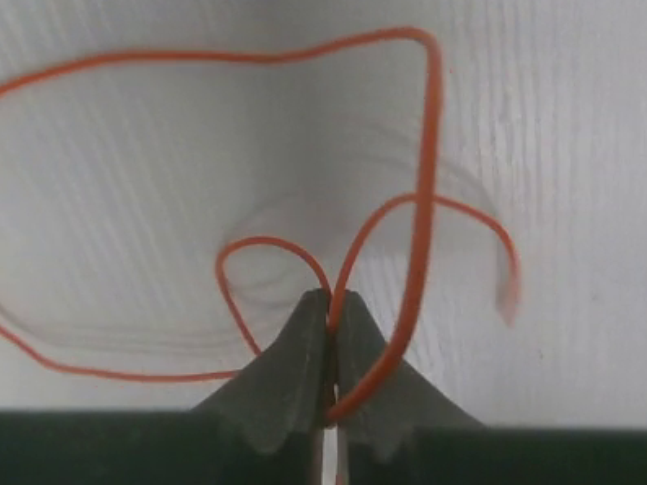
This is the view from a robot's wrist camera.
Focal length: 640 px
Determine the distance from pixel <584, 386> to pixel <426, 25>. I need it in cm.
About 11.9 cm
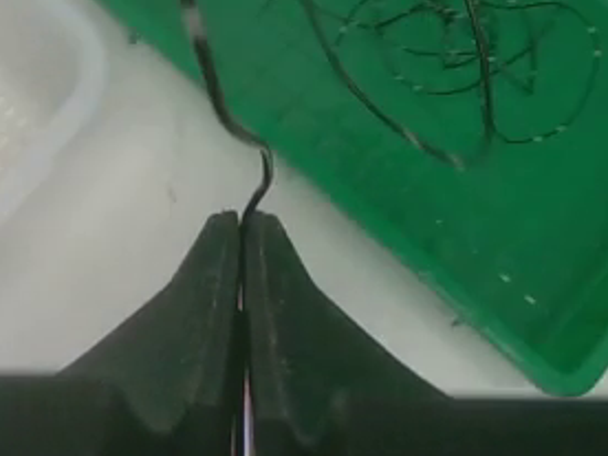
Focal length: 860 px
Determine the distance from pixel <518, 265> to pixel <404, 287>. I need it in cm.
About 6.6 cm
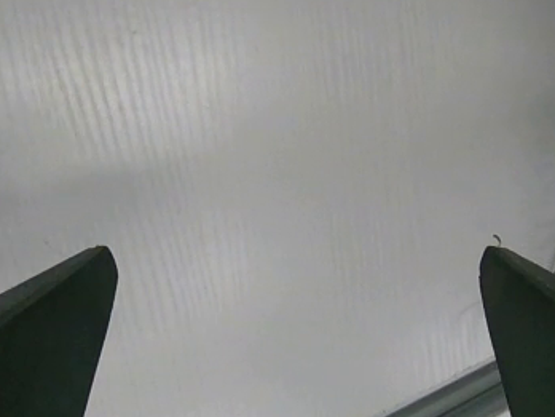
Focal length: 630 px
Determine the distance from pixel <149, 286> to pixel <294, 2>. I need it in cm.
About 13.7 cm
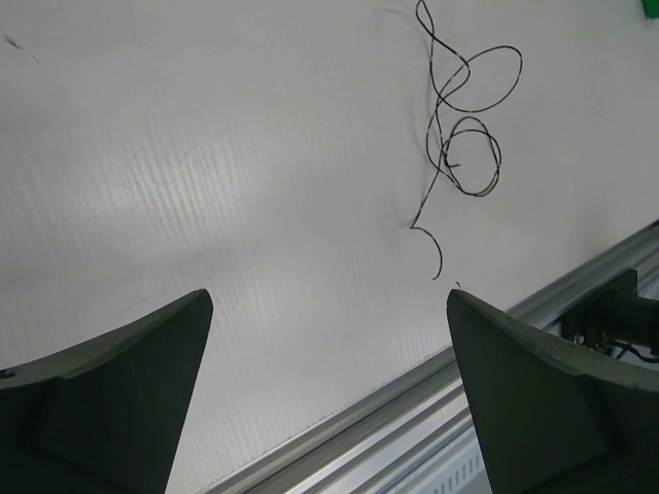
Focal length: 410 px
Determine the distance from pixel <37, 435> to pixel <368, 387>. I need it in cm.
About 29.2 cm
